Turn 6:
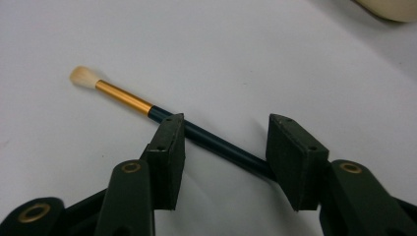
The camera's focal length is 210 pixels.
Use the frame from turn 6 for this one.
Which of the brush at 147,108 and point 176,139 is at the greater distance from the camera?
Probably the brush at 147,108.
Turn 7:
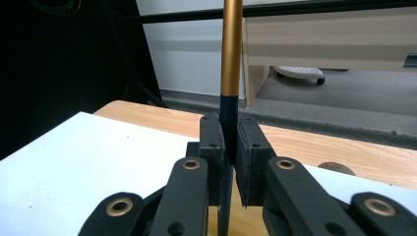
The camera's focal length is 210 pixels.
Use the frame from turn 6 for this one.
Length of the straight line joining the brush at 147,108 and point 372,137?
The distance is about 11.7 centimetres.
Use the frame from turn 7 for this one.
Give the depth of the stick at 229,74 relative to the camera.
Approximately 8.7 centimetres.
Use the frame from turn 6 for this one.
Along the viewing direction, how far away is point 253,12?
Looks like 14.3 centimetres.
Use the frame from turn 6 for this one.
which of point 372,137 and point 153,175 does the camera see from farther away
I'd go with point 372,137.
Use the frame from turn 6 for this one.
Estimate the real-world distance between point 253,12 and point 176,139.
That's roughly 11.1 centimetres.
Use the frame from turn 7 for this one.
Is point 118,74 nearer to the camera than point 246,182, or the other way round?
It looks like point 246,182 is nearer.
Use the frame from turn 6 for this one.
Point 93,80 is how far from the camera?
About 12.2 centimetres from the camera.
